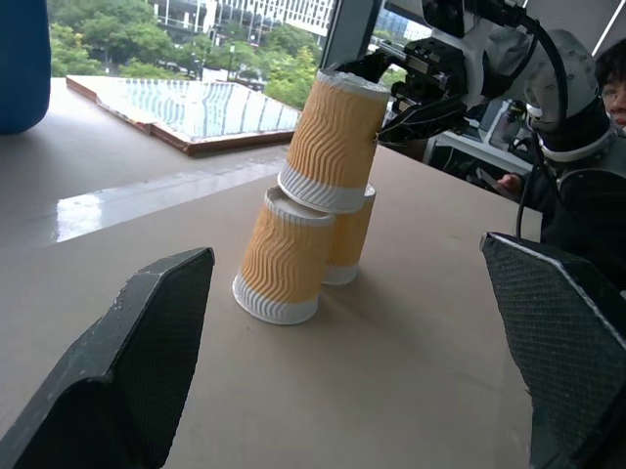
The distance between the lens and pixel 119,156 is 18.0 in.
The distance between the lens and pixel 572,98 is 14.4 in.
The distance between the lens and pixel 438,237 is 19.6 in.
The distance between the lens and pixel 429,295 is 14.7 in.
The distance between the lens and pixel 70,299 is 9.8 in.
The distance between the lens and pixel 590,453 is 2.4 in.
